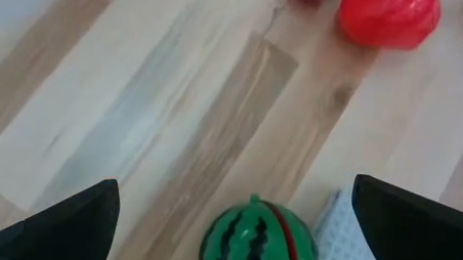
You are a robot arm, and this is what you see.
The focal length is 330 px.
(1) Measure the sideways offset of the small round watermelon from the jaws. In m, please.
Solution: right by 0.017 m
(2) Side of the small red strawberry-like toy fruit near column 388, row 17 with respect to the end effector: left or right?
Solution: right
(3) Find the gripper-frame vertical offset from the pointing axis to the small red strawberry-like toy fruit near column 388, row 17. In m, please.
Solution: up by 0.054 m
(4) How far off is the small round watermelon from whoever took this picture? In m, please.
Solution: 0.165 m
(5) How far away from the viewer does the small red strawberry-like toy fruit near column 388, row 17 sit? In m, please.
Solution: 0.210 m
